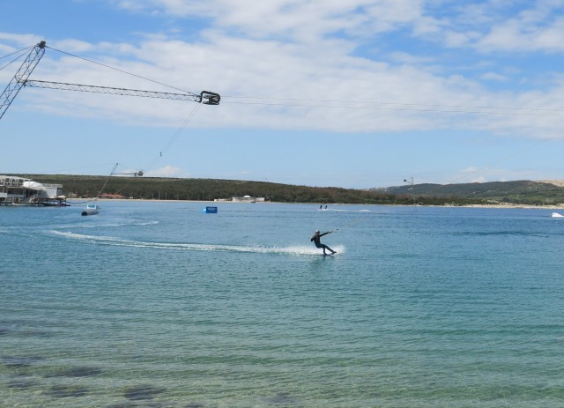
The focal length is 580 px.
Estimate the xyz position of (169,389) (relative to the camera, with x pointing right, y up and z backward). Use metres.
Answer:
(-2.48, -4.11, -12.84)

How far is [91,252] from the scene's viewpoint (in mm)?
44438

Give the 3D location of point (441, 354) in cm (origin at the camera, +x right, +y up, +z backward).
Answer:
(444, -418, -1616)

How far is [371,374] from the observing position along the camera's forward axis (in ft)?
46.9

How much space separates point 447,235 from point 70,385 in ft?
220

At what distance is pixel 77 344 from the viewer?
1644 cm

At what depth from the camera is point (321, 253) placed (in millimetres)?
45312

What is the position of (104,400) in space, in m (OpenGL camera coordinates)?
(-3.67, -4.06, -12.02)

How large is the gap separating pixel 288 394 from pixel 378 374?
2700mm

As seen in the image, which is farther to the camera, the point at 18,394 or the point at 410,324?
the point at 410,324

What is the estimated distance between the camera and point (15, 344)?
53.4 ft

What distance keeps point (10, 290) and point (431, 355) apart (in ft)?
62.2

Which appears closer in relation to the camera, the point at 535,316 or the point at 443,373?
the point at 443,373

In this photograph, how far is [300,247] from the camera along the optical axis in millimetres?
52812

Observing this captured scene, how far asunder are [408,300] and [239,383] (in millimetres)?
12996

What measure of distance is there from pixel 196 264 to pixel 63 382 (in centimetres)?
2448

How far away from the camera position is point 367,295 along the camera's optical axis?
1024 inches

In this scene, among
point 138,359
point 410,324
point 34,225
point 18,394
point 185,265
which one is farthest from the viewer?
point 34,225

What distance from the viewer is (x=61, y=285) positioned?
1090 inches

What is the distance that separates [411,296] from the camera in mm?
25875

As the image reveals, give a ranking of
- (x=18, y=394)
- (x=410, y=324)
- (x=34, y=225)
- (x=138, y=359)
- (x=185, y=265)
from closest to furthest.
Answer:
(x=18, y=394), (x=138, y=359), (x=410, y=324), (x=185, y=265), (x=34, y=225)

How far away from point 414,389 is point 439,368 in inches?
71.2

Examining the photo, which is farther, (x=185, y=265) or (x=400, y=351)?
(x=185, y=265)
